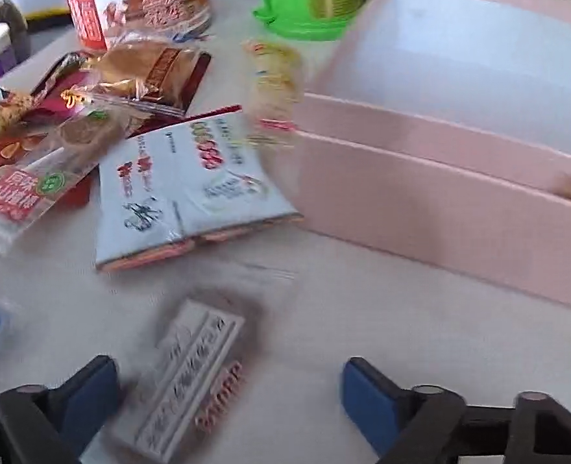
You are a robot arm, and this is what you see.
Query: Find the distance between the spot at (466, 272) and the camera. [centimetres]
Result: ~18.9 centimetres.
Query: Find the distance between the spot at (206, 26) and the camera. [centimetres]
Result: ~38.0 centimetres.
Query: Find the distance between the spot at (363, 213) and the camera. [centimetres]
Result: ~18.9 centimetres.
Query: Find the distance between the spot at (122, 305) and the camera. [centimetres]
Result: ~18.8 centimetres.
Query: Find the distance between the spot at (8, 278) and the camera. [centimetres]
Result: ~19.9 centimetres.
Query: Find the distance between the spot at (289, 80) and the camera. [centimetres]
Result: ~26.4 centimetres.
Query: So how far away from us is the spot at (206, 182) in this picture? [centimetres]
Result: ~21.0 centimetres.
